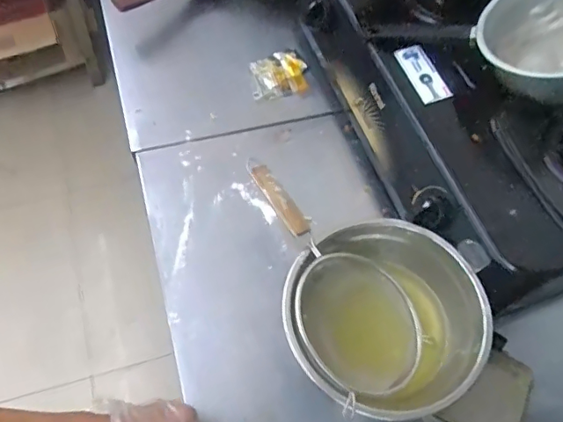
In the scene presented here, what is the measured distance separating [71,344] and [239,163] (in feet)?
4.18

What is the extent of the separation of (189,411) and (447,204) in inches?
14.42

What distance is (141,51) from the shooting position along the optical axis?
2.858 ft

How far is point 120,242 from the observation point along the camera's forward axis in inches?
71.76

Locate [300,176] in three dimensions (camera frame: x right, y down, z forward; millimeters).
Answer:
(28, -51, 772)

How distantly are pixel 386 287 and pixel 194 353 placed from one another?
247 mm

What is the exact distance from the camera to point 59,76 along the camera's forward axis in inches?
73.44

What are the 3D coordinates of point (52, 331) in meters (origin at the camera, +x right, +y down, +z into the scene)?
(-0.757, 0.400, 1.717)

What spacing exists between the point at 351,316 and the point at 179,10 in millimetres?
583

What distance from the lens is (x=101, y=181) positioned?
1.92m

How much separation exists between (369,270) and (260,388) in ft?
0.62

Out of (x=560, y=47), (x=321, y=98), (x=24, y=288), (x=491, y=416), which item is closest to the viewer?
(x=491, y=416)

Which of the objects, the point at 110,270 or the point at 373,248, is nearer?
the point at 373,248

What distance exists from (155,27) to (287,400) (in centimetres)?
63.1

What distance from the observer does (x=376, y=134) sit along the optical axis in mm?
712

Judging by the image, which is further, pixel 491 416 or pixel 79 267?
pixel 79 267

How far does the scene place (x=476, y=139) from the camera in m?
0.64

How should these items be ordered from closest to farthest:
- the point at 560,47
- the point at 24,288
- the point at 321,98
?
the point at 560,47 < the point at 321,98 < the point at 24,288

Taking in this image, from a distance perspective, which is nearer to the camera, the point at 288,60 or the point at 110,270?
the point at 288,60

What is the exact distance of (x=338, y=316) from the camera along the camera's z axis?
65.8 cm

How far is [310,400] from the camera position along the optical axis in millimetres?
589

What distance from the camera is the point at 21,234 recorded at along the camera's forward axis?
1788 mm

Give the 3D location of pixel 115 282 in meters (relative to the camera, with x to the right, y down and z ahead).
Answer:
(-0.568, 0.246, 1.781)
